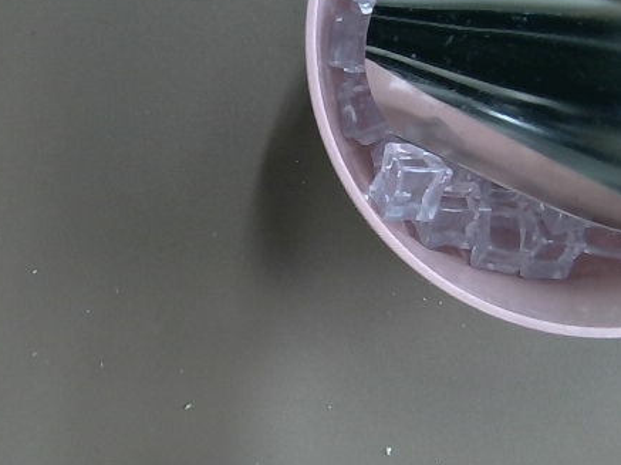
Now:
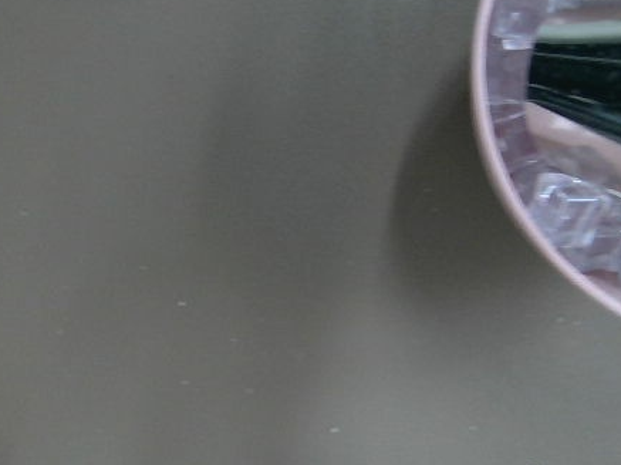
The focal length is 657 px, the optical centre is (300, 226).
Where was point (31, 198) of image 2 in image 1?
out of view
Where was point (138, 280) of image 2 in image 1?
out of view
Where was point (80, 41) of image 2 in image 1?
out of view
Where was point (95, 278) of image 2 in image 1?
out of view
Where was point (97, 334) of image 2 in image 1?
out of view
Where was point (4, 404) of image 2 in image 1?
out of view
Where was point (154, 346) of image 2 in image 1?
out of view
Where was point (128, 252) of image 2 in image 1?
out of view
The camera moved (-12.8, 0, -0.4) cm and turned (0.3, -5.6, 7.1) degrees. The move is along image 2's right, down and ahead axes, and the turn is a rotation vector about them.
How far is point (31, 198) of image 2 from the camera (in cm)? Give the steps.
Match in image 1: out of view, so can't triangulate
Depth ≈ 34.8 cm
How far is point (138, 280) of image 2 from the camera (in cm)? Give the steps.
Match in image 1: out of view, so can't triangulate
Depth ≈ 34.2 cm
